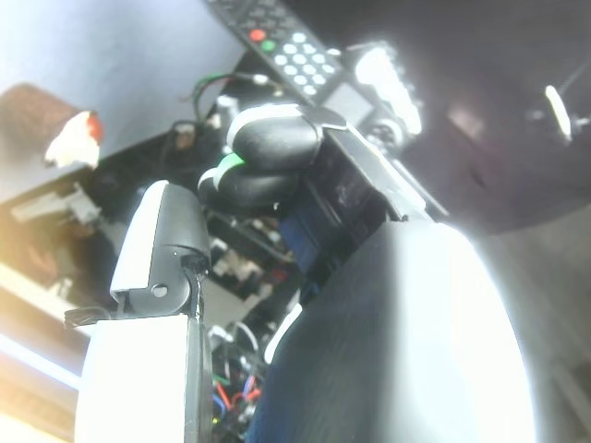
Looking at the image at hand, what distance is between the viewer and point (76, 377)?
0.416 metres
